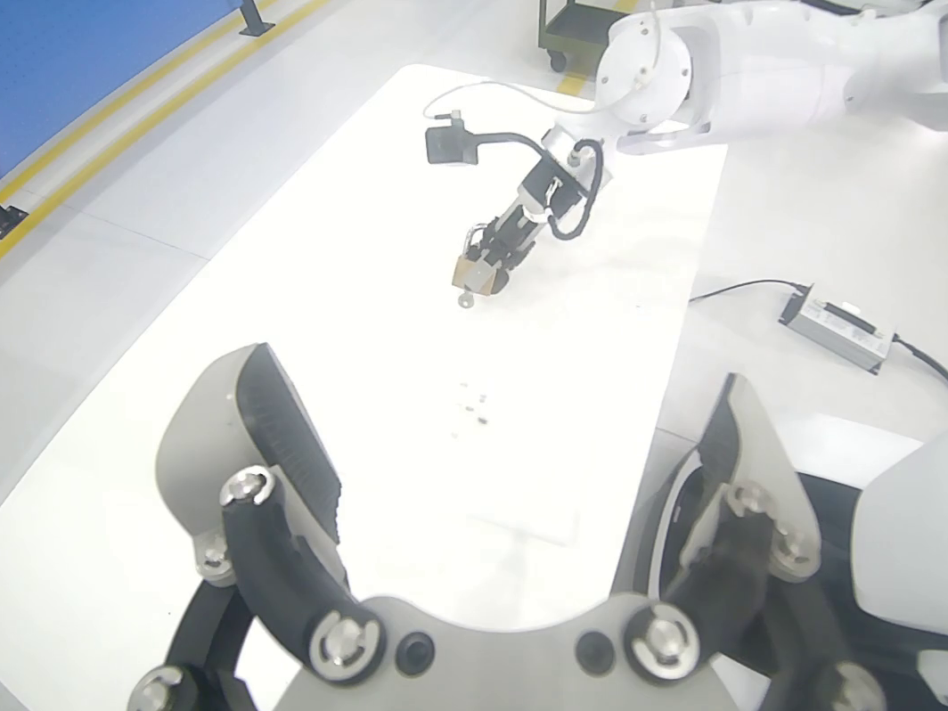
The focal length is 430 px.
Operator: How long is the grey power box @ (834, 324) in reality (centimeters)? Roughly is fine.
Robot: Tip to tip, the grey power box @ (834, 324) measures about 28 centimeters.
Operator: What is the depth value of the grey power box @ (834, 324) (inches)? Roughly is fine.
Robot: The distance between the lens and the grey power box @ (834, 324) is 44 inches.
